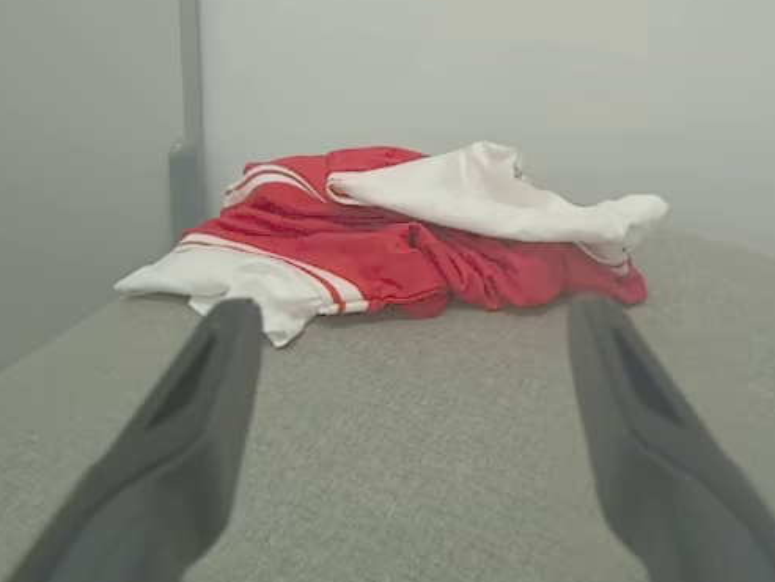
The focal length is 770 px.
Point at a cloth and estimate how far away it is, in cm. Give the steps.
Position in the image: (359, 230)
Edge pixels: (141, 268), (665, 204)
Span in the image = sqrt((665 - 141)^2 + (268 - 204)^2) = 528 px
Actual span: about 28.0 cm
Distance from the camera = focal length * actual span / span in the image = 770 * 28.0 / 528 = 40.8 cm
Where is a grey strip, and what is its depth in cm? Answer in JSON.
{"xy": [184, 159], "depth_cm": 90.3}
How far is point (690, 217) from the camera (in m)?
0.688
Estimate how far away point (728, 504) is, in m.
0.070
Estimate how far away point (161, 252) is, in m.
0.910
